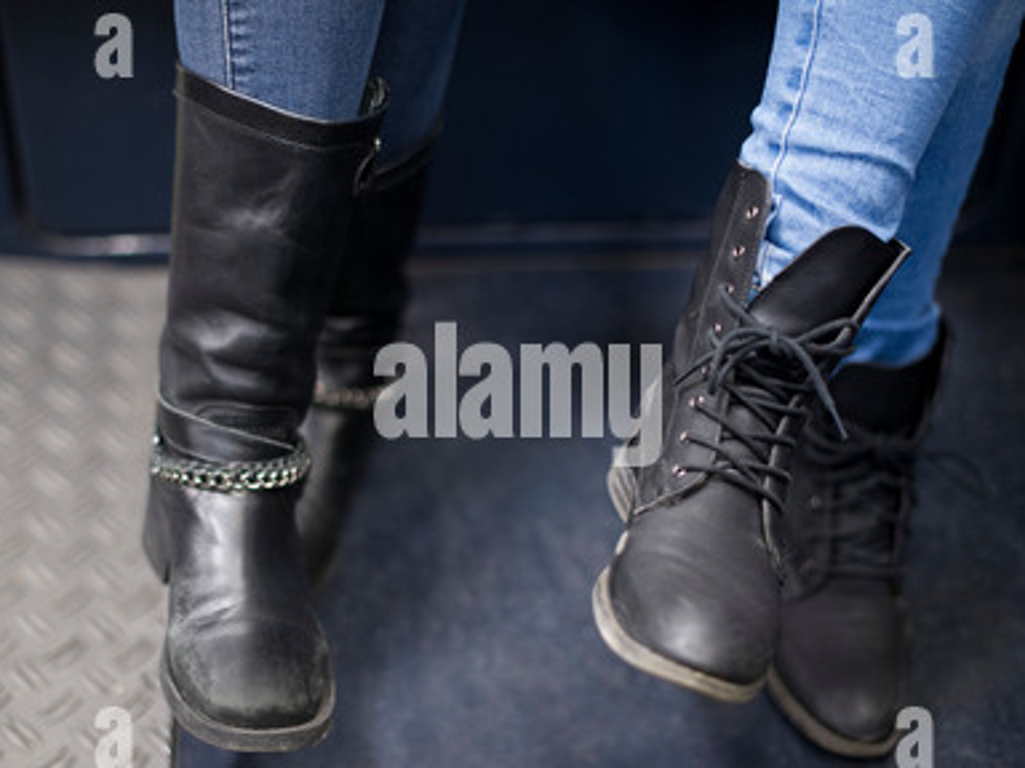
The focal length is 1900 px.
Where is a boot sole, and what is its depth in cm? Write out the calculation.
Pixel: (633, 646)
Endpoints: (607, 473), (719, 700)
Size in the image = sqrt((719 - 607)^2 + (700 - 473)^2) = 253 px
True size: about 14.2 cm
Depth = focal length * true size / size in the image = 1900 * 14.2 / 253 = 106.6 cm
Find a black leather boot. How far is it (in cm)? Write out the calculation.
Pixel: (246, 412)
Endpoints: (230, 748), (257, 102)
Size in the image = sqrt((257 - 230)^2 + (748 - 102)^2) = 647 px
True size: about 37.7 cm
Depth = focal length * true size / size in the image = 1900 * 37.7 / 647 = 110.7 cm
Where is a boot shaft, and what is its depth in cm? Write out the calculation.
Pixel: (254, 254)
Endpoints: (201, 449), (276, 110)
Size in the image = sqrt((276 - 201)^2 + (449 - 110)^2) = 347 px
True size: about 19.8 cm
Depth = focal length * true size / size in the image = 1900 * 19.8 / 347 = 108.4 cm
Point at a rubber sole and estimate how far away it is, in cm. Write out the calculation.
Pixel: (246, 734)
Endpoints: (172, 710), (326, 734)
Size in the image = sqrt((326 - 172)^2 + (734 - 710)^2) = 156 px
True size: about 9.1 cm
Depth = focal length * true size / size in the image = 1900 * 9.1 / 156 = 110.8 cm
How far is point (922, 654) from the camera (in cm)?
129.3
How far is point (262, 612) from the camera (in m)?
1.13
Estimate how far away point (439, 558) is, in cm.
135.2
